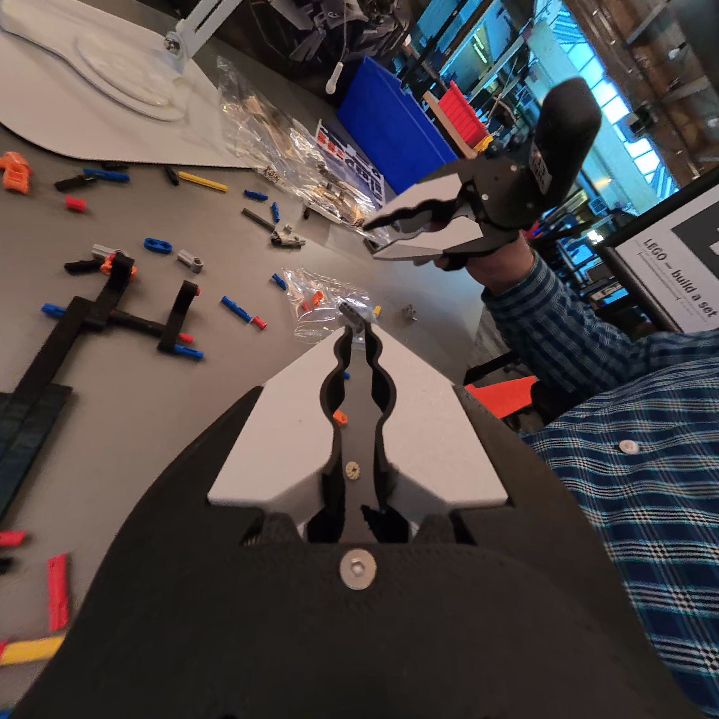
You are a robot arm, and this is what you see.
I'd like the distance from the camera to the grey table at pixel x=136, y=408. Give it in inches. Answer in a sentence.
The grey table at pixel x=136, y=408 lies at roughly 6.1 inches from the camera.
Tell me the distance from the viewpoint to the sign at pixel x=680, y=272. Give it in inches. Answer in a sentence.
The range from the camera to the sign at pixel x=680, y=272 is 19.4 inches.
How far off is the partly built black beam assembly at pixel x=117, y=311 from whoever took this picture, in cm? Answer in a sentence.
In this image, the depth of the partly built black beam assembly at pixel x=117, y=311 is roughly 16.2 centimeters.
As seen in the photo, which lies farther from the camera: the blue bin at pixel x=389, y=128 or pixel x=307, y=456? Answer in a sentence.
Of the blue bin at pixel x=389, y=128 and pixel x=307, y=456, the more remote from the camera is the blue bin at pixel x=389, y=128.
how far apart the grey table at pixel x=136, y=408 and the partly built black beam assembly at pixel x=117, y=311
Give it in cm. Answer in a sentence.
distance from the grey table at pixel x=136, y=408 to the partly built black beam assembly at pixel x=117, y=311 is roughly 5.4 centimeters
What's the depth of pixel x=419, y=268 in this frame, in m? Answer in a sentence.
Pixel x=419, y=268 lies at roughly 0.506 meters from the camera.
